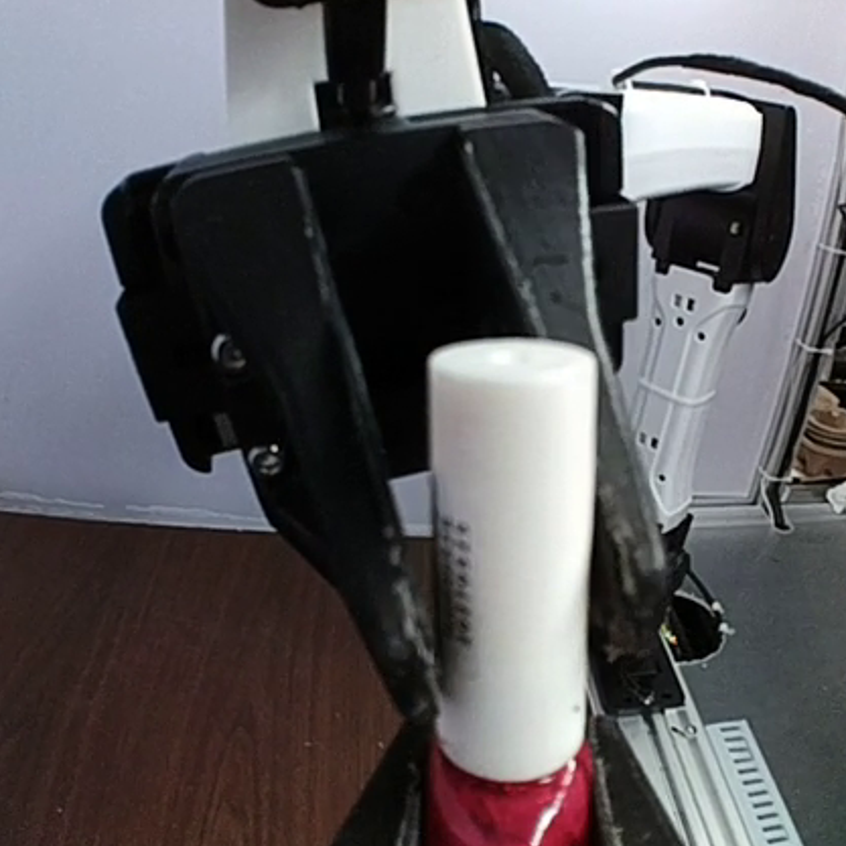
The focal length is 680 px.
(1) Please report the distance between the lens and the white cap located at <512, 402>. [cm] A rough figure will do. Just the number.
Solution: 5
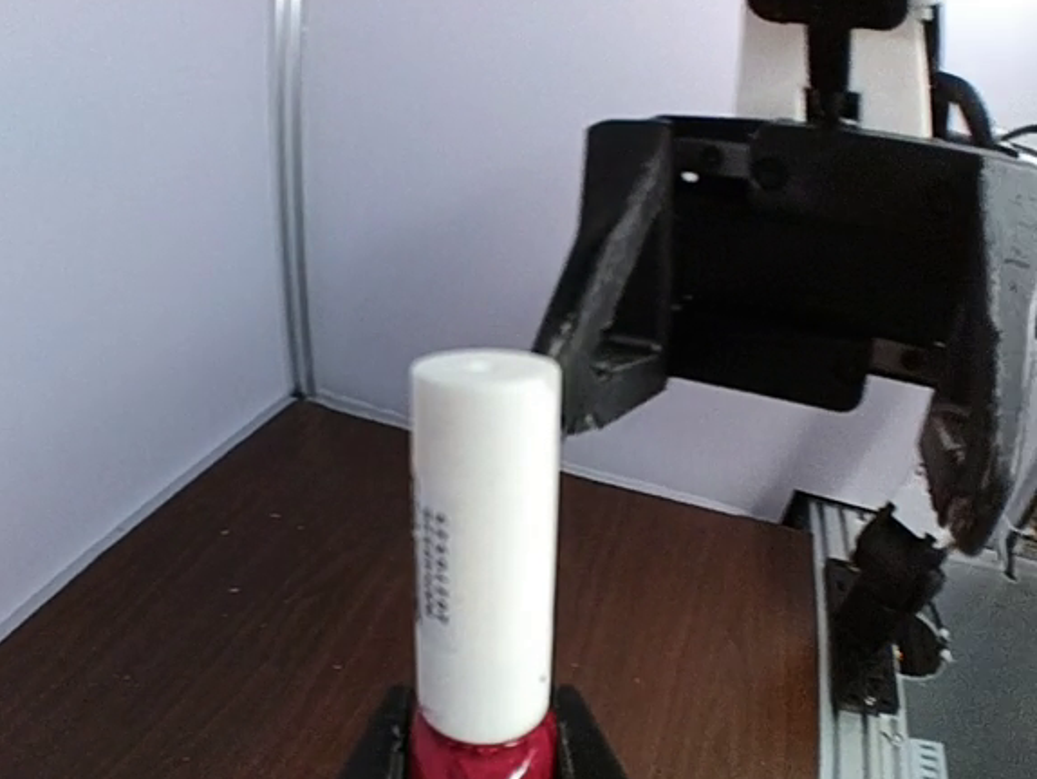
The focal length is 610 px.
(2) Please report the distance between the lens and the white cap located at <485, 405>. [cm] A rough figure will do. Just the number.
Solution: 5
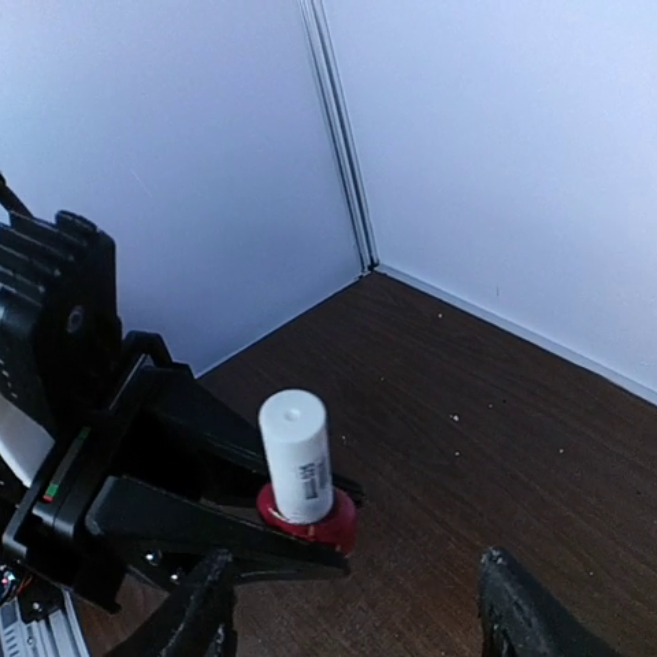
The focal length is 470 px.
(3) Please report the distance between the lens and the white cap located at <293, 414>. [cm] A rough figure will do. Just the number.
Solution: 10
